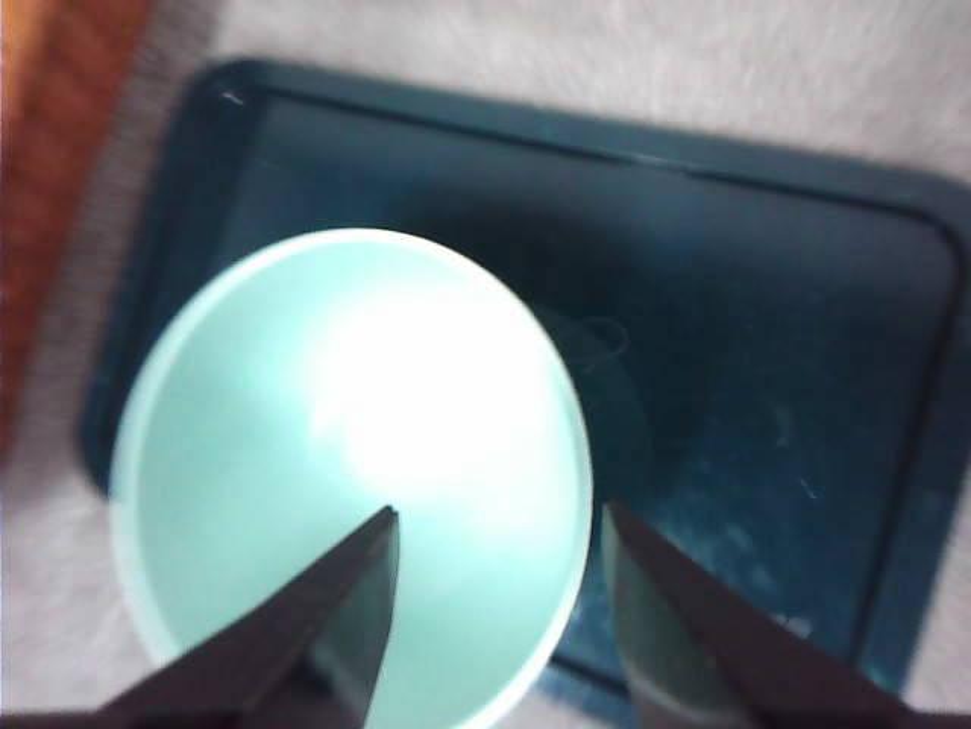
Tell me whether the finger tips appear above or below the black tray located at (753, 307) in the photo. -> below
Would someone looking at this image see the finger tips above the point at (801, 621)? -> yes
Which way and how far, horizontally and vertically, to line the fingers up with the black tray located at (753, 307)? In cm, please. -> 6.9 to the right / 1.9 up
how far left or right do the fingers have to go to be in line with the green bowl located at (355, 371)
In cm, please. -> 4.4 to the left
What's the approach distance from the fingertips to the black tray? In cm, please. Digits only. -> 7.5
